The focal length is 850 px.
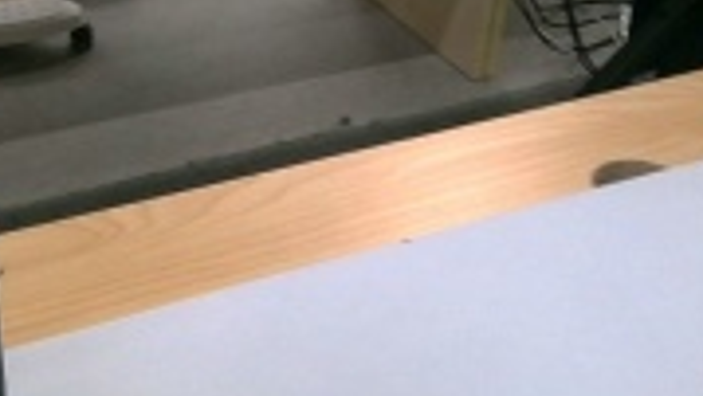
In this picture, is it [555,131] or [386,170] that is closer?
[386,170]

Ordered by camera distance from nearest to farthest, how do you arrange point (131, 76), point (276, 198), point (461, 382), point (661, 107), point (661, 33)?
point (461, 382), point (276, 198), point (661, 107), point (661, 33), point (131, 76)

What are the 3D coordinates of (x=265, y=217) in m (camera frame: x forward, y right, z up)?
(0.406, -0.042, -0.009)

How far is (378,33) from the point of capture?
6.360 feet

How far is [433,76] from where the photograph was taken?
5.920 feet

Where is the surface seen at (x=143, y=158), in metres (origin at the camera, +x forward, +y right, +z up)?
(1.514, -0.379, 0.071)

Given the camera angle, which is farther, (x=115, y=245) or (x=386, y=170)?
(x=386, y=170)

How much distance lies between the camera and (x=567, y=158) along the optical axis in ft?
1.51

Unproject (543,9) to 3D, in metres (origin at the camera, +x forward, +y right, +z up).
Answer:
(1.802, 0.391, 0.389)

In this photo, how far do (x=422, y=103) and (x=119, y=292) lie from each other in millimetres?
1394

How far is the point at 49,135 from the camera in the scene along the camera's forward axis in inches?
61.17

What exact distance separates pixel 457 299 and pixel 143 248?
0.14m

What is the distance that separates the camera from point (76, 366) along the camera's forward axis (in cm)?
29.5

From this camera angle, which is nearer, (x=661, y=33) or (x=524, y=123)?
(x=524, y=123)

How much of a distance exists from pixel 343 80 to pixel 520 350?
148.3cm

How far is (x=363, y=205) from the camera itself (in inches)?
16.38

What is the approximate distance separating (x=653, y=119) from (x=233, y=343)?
298 millimetres

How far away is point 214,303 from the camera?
325 millimetres

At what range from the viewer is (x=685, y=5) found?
57.13 inches

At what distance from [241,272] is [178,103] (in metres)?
1.34

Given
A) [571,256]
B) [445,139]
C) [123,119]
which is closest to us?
[571,256]

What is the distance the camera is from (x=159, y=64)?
5.860ft

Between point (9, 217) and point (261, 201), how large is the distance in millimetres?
1083
